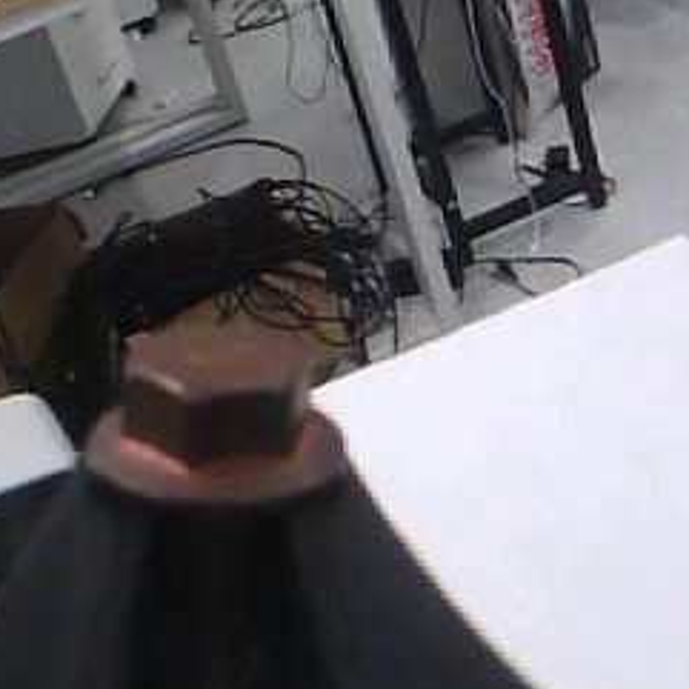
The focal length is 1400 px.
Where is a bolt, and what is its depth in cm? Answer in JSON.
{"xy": [215, 395], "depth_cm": 10.0}
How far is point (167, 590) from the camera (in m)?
0.10
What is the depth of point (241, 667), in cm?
10.1
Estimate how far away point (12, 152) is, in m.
3.21
